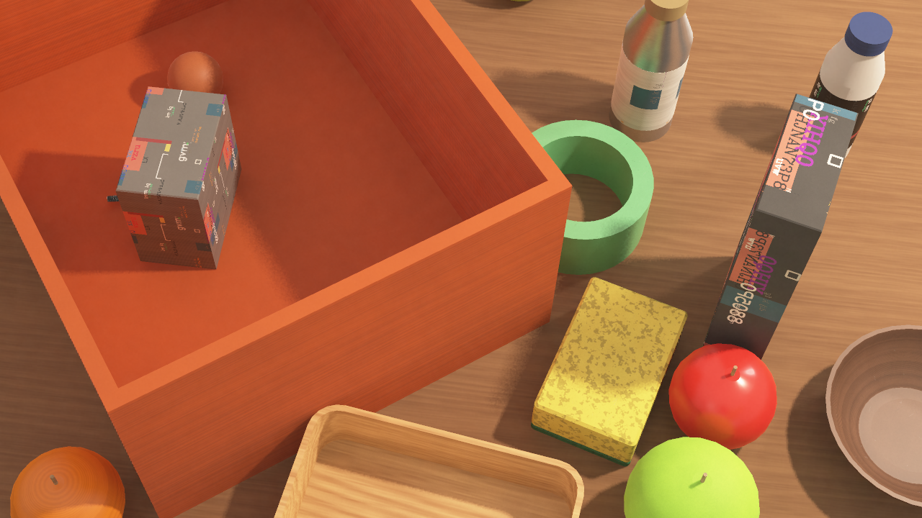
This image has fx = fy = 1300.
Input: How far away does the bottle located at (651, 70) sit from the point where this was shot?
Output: About 94.6 cm
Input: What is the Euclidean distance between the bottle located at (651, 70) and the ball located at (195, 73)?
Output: About 34.3 cm
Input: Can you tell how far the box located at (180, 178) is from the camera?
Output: About 87.7 cm
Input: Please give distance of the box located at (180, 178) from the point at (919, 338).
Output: About 51.7 cm
